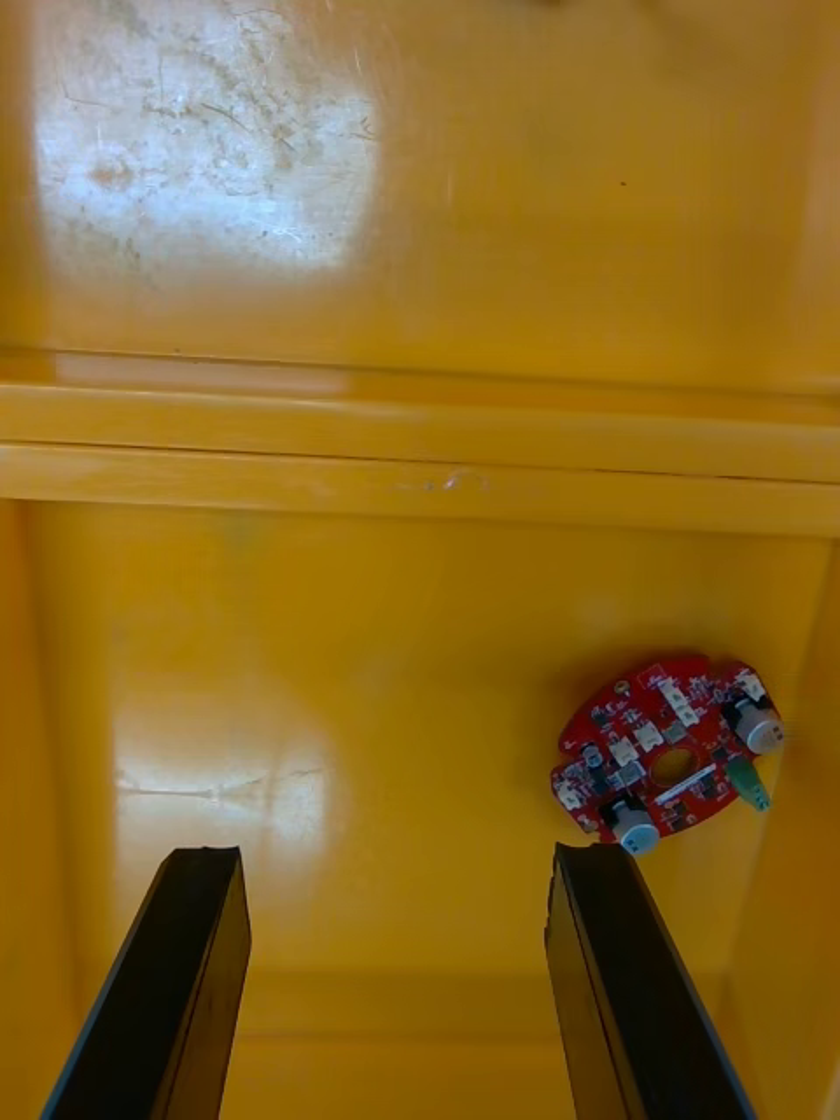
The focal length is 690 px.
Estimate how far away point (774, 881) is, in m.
0.289
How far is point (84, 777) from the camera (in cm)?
28.0
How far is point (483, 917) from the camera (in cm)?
30.5
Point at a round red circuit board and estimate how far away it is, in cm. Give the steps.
Pixel: (669, 737)
Opposite edges: (558, 800), (768, 696)
Size in pixels = √((768 - 558)² + (800 - 696)²) = 234 px
True size ≈ 8.9 cm
Distance from the camera = focal length × true size / size in pixels = 690 × 8.9 / 234 = 26.2 cm
